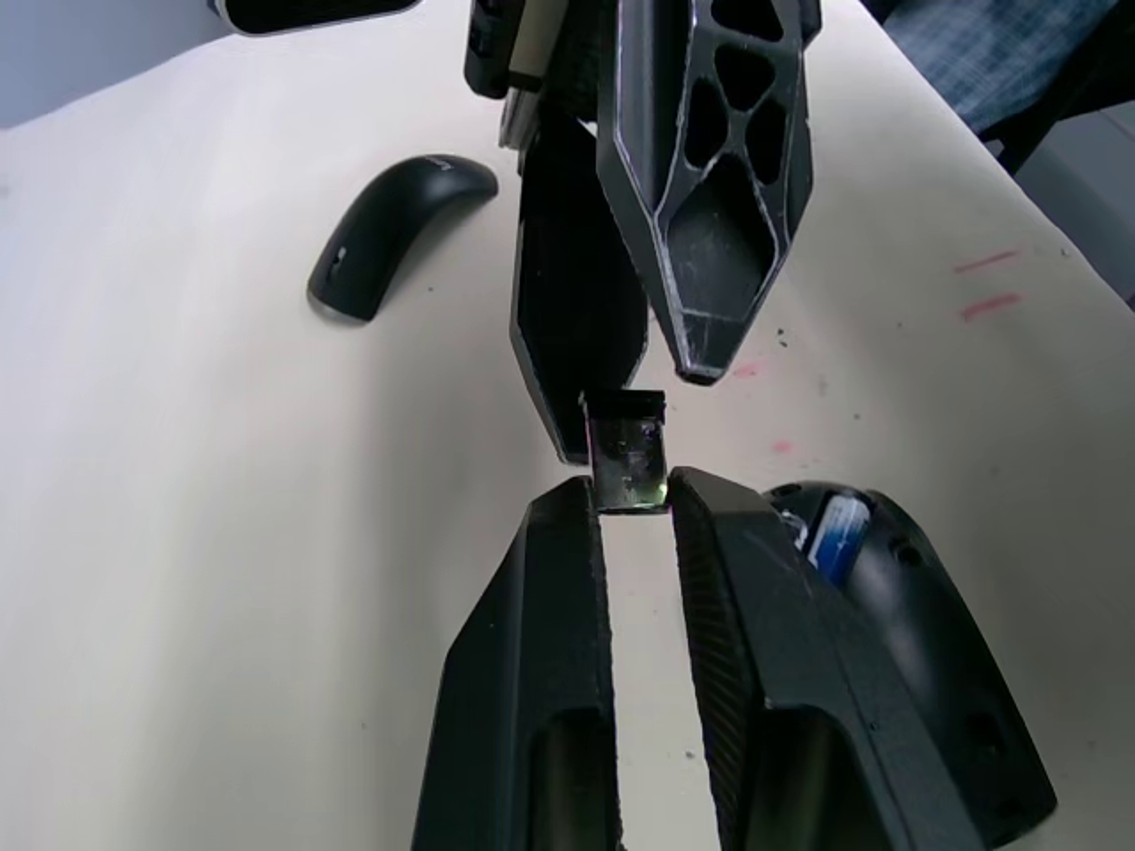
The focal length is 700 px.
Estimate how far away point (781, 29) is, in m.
0.086
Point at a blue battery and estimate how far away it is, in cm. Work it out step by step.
Location: (839, 530)
Opposite edges: (817, 526), (861, 544)
Apparent span = √((861 − 817)² + (544 − 526)²) = 48 px
True span ≈ 1.3 cm
Distance = focal length × true span / apparent span = 700 × 1.3 / 48 = 19.0 cm
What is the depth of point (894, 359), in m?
0.243
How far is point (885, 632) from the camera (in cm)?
17.6
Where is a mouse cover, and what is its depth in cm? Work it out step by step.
Location: (399, 229)
Opposite edges: (319, 303), (463, 157)
Apparent span = √((463 − 319)² + (303 − 157)²) = 205 px
True span ≈ 10.6 cm
Distance = focal length × true span / apparent span = 700 × 10.6 / 205 = 36.2 cm
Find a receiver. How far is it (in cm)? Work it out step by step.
Location: (625, 454)
Opposite edges: (624, 391), (628, 514)
Apparent span = √((628 − 624)² + (514 − 391)²) = 123 px
True span ≈ 1.8 cm
Distance = focal length × true span / apparent span = 700 × 1.8 / 123 = 10.2 cm
